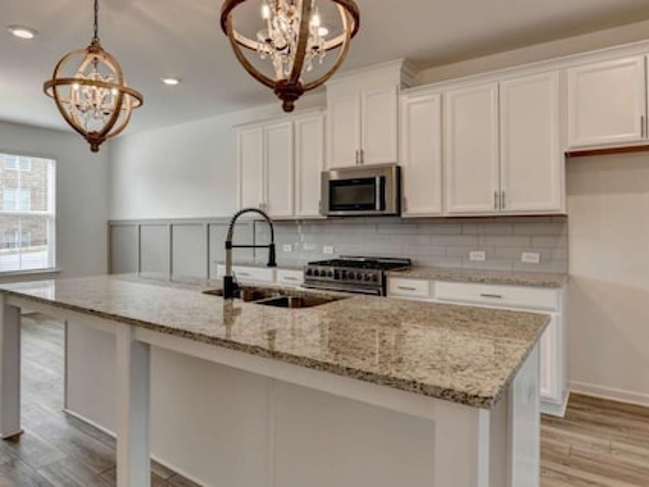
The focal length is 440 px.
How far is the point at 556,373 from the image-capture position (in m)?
3.06

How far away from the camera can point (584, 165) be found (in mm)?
3371

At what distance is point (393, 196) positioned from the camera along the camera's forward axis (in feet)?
12.3

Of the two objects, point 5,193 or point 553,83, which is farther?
point 5,193

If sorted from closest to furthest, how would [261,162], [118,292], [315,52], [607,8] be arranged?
[315,52] → [118,292] → [607,8] → [261,162]

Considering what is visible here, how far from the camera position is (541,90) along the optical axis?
10.4ft

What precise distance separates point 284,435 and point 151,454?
1055 mm

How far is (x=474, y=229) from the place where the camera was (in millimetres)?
3780

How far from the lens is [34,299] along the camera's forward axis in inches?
87.9

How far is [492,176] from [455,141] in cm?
39

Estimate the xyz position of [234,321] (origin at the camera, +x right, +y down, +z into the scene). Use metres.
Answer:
(-0.35, 0.29, 1.70)

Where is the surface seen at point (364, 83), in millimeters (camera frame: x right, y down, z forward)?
(343, -1429, 3869)

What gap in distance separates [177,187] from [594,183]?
15.8 feet

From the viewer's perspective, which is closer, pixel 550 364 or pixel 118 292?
pixel 118 292

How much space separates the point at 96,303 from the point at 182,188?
13.6 ft

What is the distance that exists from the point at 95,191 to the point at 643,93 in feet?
22.4

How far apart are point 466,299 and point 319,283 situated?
3.90 ft

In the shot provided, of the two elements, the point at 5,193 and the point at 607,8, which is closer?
the point at 607,8

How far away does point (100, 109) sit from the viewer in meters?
2.51

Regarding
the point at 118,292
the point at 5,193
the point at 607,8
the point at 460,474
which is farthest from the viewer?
the point at 5,193

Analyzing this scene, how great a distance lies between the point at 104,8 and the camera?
269 centimetres

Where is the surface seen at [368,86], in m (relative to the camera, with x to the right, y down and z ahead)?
(0.38, -1.39, 3.85)

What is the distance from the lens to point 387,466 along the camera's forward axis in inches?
62.5
